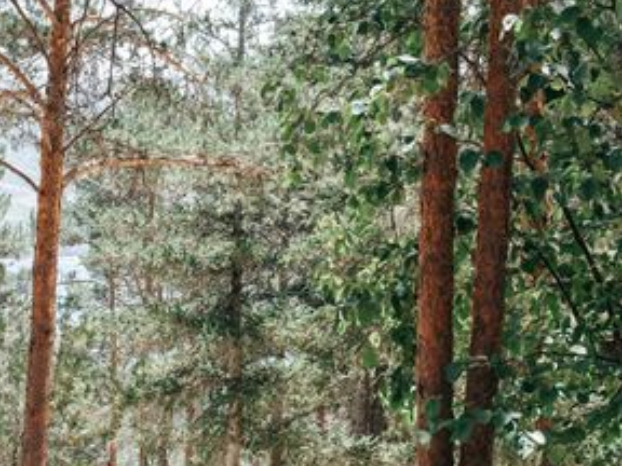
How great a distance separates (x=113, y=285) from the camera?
38.9 m

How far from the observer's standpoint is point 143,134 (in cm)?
1303

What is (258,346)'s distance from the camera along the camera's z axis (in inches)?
766

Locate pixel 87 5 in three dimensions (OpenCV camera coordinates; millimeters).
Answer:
(-2141, -2182, 11851)

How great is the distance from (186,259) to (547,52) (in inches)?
551

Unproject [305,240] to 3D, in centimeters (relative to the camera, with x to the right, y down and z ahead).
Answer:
(-8, 11, 1768)

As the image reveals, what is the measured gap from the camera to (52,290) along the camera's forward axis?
40.3 feet

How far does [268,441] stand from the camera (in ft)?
63.5

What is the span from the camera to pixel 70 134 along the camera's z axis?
12232 mm

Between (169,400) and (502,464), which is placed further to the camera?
(169,400)

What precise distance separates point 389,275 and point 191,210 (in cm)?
1229

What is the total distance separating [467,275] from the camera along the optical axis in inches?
331

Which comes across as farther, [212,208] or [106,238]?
[106,238]

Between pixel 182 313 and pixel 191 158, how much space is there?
6998 mm

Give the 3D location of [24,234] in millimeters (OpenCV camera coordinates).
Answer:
(-8491, 33, 36684)

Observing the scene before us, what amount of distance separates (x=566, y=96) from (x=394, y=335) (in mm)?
1985

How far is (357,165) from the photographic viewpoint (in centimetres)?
675

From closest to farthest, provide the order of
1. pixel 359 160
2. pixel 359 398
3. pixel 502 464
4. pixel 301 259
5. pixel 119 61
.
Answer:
pixel 359 160 → pixel 119 61 → pixel 502 464 → pixel 301 259 → pixel 359 398

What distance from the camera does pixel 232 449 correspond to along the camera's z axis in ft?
65.0

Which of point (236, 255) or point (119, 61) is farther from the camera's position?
point (236, 255)

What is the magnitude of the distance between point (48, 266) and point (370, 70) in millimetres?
5824

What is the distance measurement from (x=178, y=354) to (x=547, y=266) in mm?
14114

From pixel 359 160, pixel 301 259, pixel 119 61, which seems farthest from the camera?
pixel 301 259
